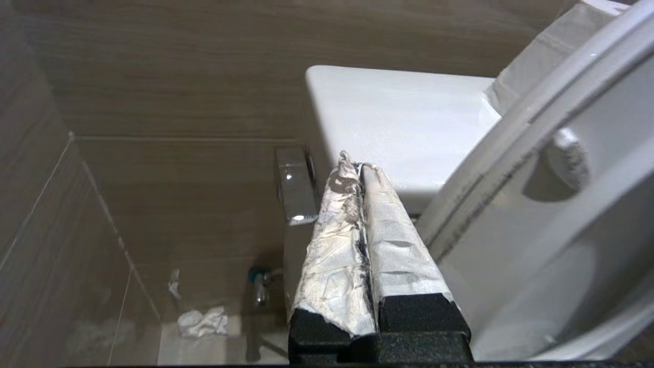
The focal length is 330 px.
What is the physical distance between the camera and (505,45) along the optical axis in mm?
456

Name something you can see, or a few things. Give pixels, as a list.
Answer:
- raised toilet seat (537,214)
- cistern (398,133)

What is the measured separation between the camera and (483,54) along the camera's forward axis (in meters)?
0.46

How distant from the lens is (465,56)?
0.46 m

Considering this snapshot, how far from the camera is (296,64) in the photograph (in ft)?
1.39

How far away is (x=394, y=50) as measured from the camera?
43.5 cm

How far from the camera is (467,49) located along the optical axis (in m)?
0.45
